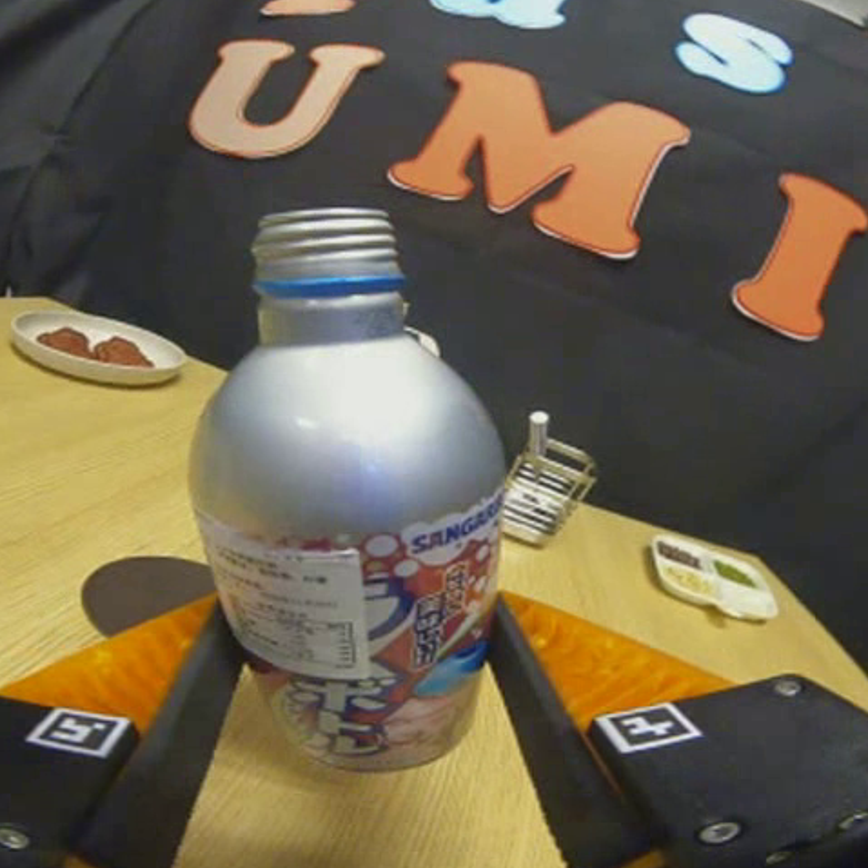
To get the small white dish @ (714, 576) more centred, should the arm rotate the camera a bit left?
no
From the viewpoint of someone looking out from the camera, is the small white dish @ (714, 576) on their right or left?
right
